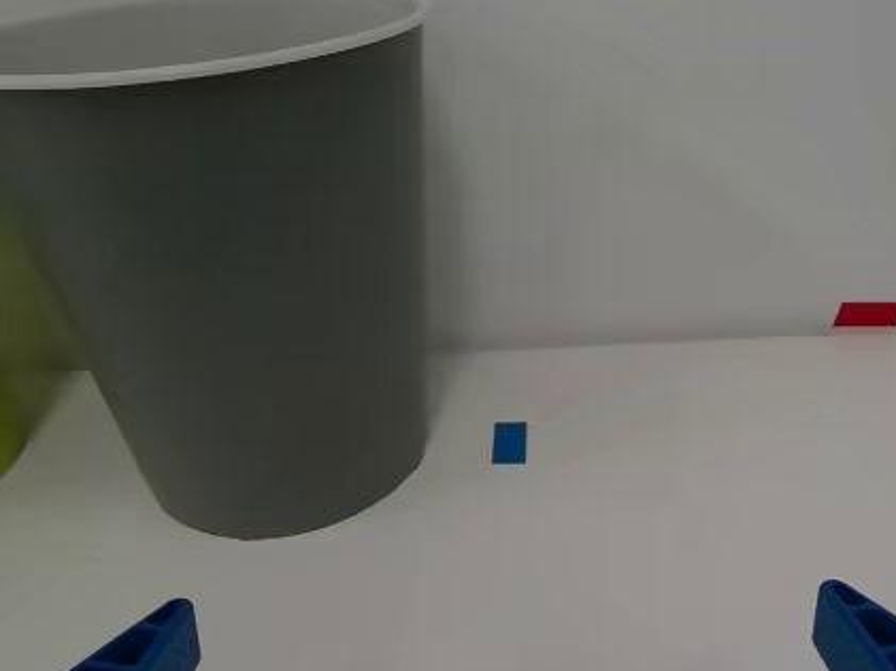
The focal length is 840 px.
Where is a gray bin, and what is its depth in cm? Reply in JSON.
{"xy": [239, 235], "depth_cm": 32.3}
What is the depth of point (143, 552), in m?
0.414
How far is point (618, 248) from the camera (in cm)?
53.7
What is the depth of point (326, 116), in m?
0.313
